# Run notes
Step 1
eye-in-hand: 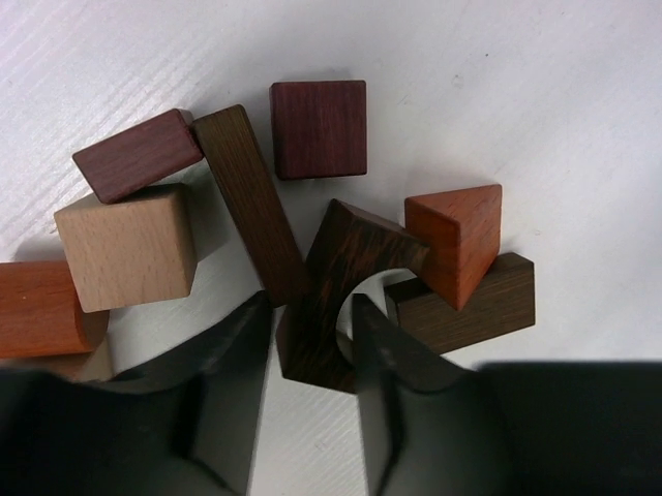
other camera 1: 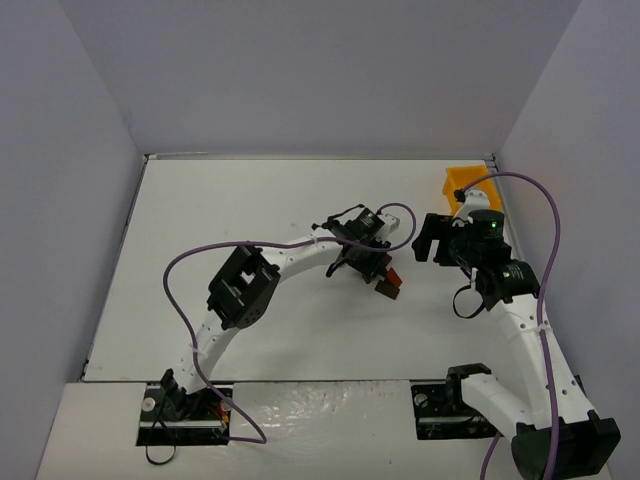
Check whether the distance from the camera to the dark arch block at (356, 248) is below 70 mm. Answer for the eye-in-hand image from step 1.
no
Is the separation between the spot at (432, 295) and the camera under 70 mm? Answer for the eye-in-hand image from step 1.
no
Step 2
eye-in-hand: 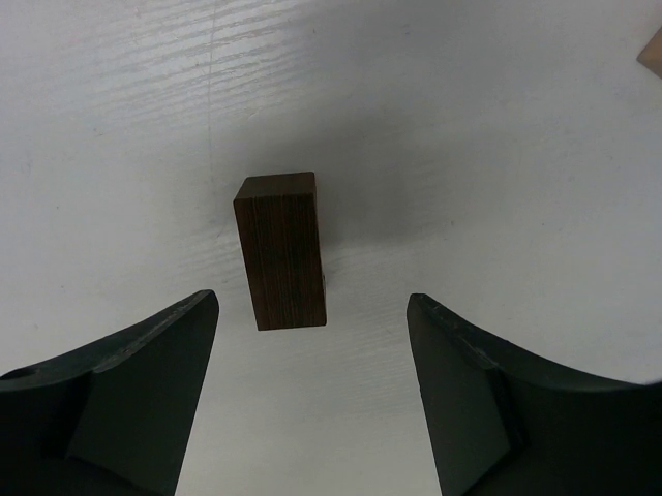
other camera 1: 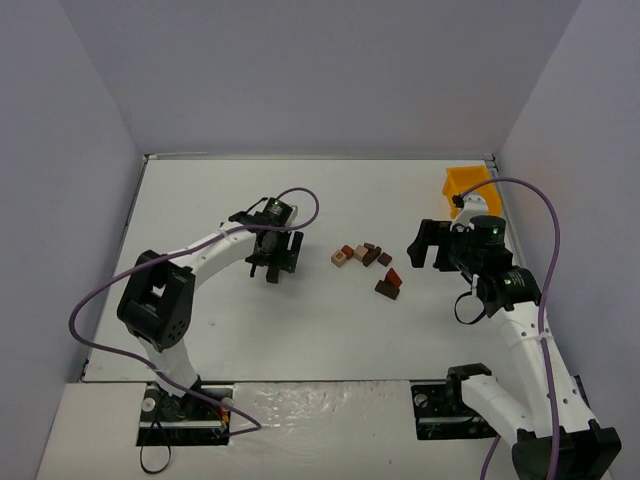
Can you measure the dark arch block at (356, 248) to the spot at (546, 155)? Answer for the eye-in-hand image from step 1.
roughly 94 mm
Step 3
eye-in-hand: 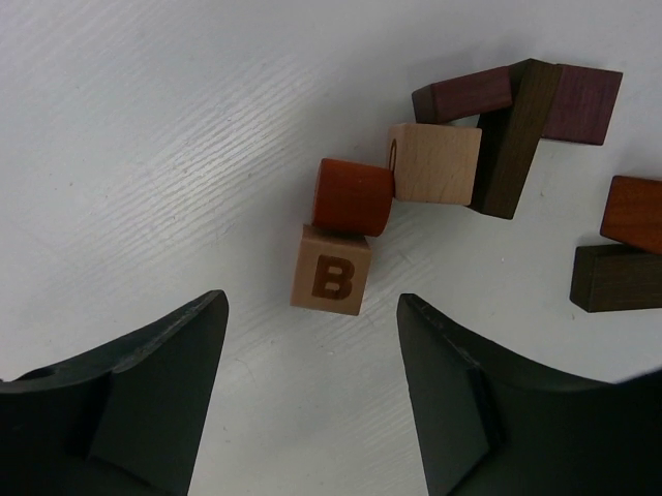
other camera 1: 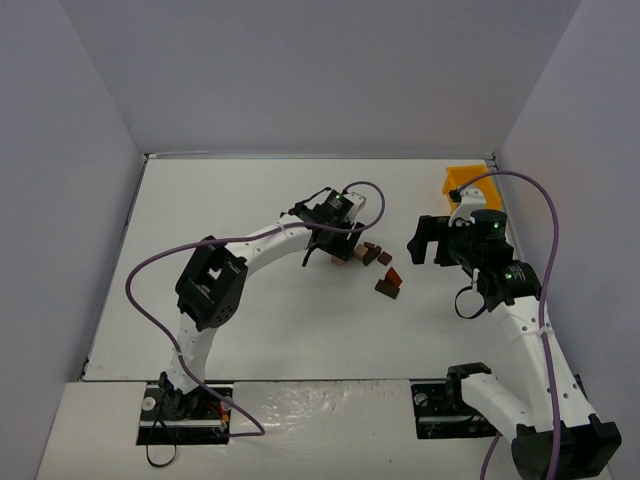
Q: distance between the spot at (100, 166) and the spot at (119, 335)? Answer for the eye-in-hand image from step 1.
Around 71 mm.
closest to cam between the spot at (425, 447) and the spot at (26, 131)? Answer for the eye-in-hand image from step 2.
The spot at (26, 131) is nearer.
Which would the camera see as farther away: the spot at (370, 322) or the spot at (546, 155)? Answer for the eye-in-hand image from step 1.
The more distant is the spot at (546, 155).
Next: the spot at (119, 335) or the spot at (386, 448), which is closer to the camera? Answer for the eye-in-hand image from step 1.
It's the spot at (386, 448).
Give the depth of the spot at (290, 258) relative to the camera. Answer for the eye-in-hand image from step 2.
That's 154 mm.
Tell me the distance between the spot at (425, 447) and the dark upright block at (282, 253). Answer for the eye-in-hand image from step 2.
My estimate is 174 mm.
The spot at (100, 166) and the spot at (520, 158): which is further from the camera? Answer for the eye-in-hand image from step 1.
The spot at (520, 158) is the farther one.
